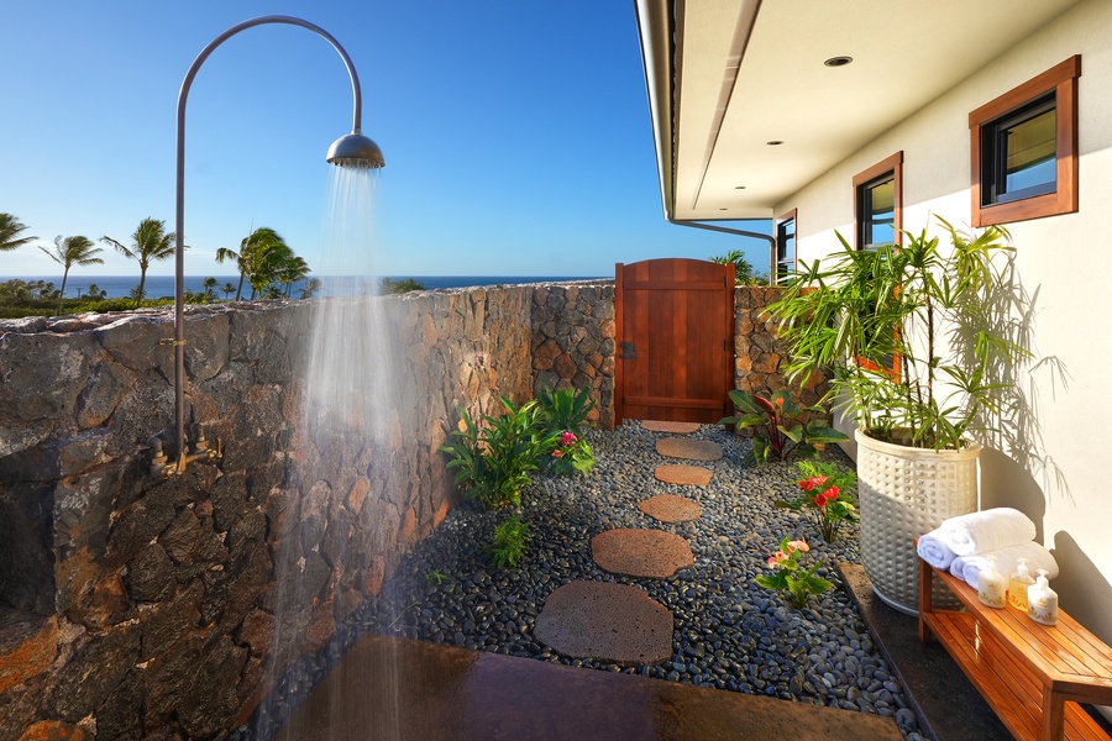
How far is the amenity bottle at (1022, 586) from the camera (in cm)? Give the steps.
Endpoints: (1025, 559), (1014, 607)
Actual span ≈ 16.4 cm
Span in pixels = √((1025 - 1014)² + (607 - 559)²) = 49 px
Focal length ≈ 560 px
Distance from the camera = focal length · actual span / span in pixels = 560 · 16.4 / 49 = 187.4 cm
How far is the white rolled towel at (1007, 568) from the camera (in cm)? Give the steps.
Endpoints: (960, 577), (1057, 564)
Actual span ≈ 34.6 cm
Span in pixels = √((1057 - 960)² + (577 - 564)²) = 98 px
Distance from the camera = focal length · actual span / span in pixels = 560 · 34.6 / 98 = 197.7 cm
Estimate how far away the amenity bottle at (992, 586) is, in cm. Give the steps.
Endpoints: (993, 560), (991, 607)
Actual span ≈ 15.6 cm
Span in pixels = √((993 - 991)² + (607 - 560)²) = 47 px
Distance from the camera = focal length · actual span / span in pixels = 560 · 15.6 / 47 = 185.9 cm
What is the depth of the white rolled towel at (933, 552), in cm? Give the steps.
Endpoints: (922, 535), (948, 570)
Actual span ≈ 16.0 cm
Span in pixels = √((948 - 922)² + (570 - 535)²) = 44 px
Distance from the camera = focal length · actual span / span in pixels = 560 · 16.0 / 44 = 203.6 cm
